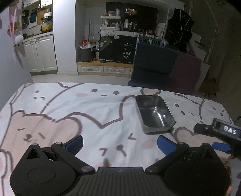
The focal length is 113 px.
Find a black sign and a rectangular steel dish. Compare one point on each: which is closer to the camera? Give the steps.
Black sign: pixel (120, 50), depth: about 172.2 cm
Rectangular steel dish: pixel (155, 114), depth: about 38.1 cm
Compare the depths: 38.1 < 172.2
Closer to the camera: rectangular steel dish
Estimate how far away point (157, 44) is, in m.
1.561
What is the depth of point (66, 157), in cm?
7.1
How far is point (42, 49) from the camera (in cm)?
155.0
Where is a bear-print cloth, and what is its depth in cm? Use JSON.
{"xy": [90, 111], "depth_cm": 35.9}
